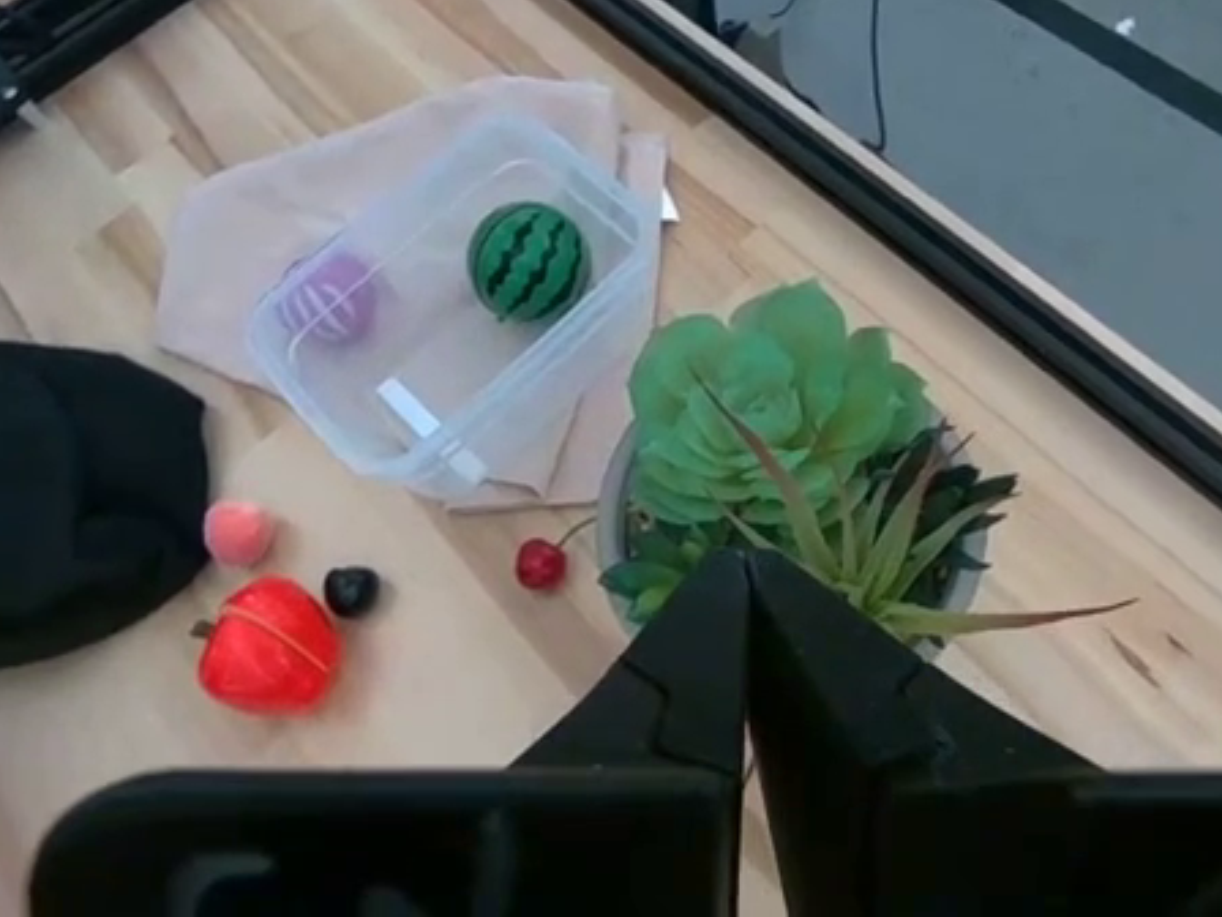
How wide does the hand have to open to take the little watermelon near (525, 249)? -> About 5.8 cm, judging by the image.
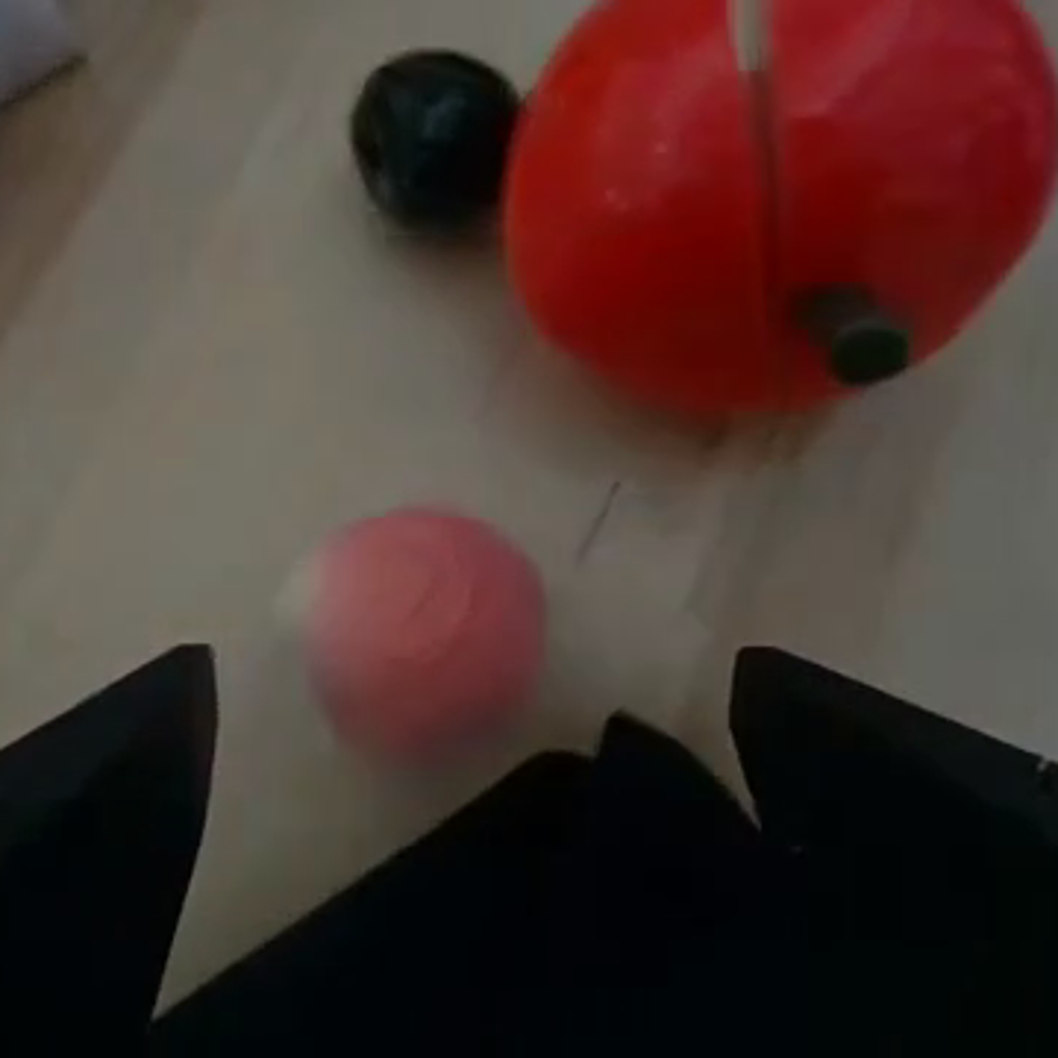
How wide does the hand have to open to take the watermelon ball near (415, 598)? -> About 3.0 cm, judging by the image.
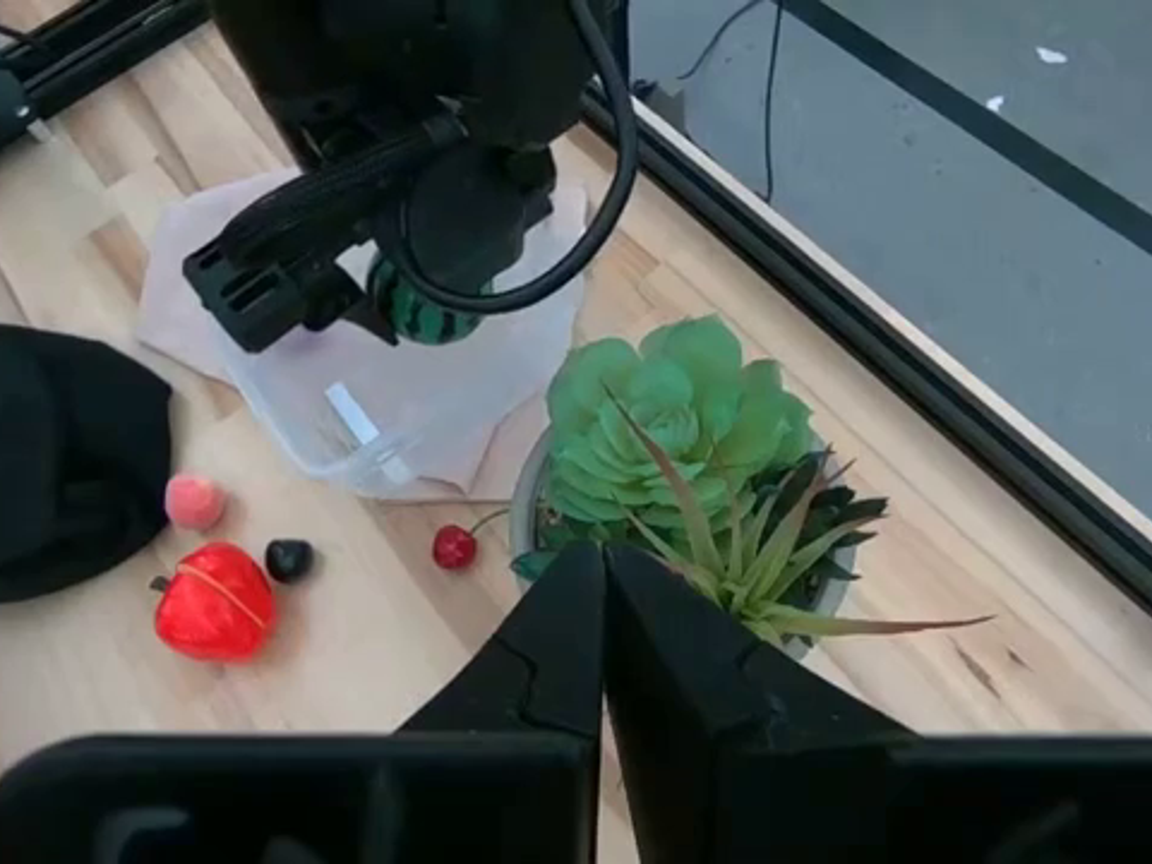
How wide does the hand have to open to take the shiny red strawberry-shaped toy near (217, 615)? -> About 5.4 cm, judging by the image.
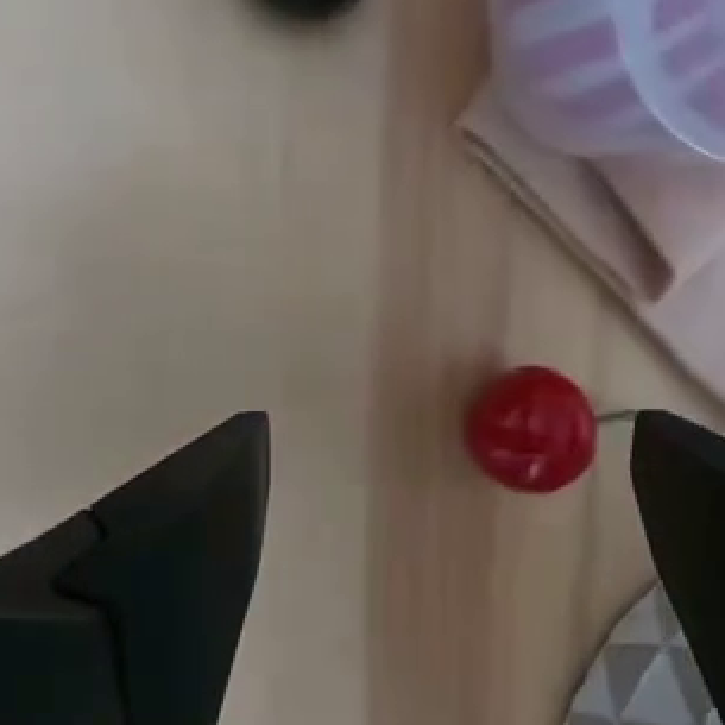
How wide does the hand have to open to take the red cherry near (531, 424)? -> About 2.3 cm, judging by the image.
